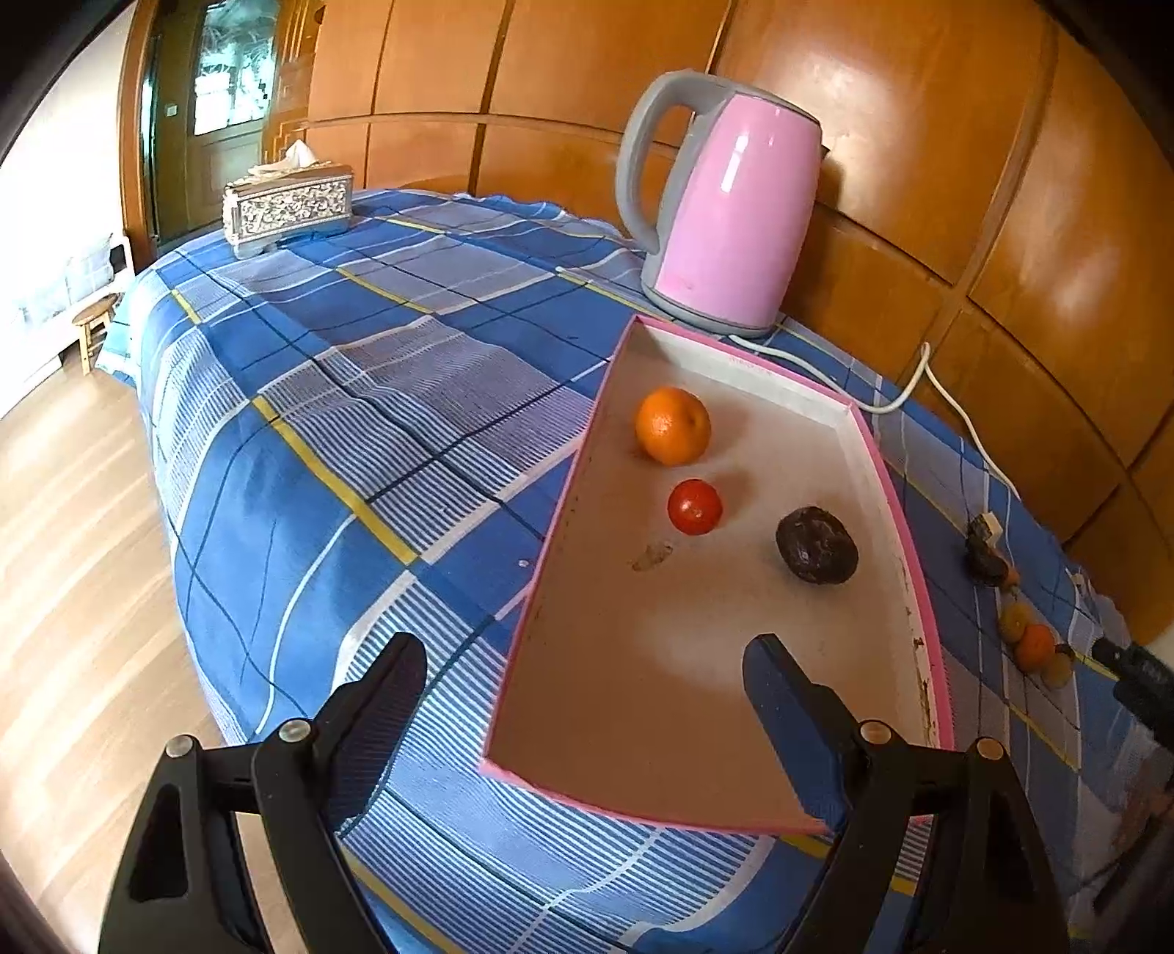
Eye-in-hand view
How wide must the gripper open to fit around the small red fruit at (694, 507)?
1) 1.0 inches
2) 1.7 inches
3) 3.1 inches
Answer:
1)
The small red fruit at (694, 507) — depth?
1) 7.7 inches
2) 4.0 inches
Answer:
1)
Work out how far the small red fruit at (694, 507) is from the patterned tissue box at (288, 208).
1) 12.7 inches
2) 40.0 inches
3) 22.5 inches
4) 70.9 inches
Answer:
3)
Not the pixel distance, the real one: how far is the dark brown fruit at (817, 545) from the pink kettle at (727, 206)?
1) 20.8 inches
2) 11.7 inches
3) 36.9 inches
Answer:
2)
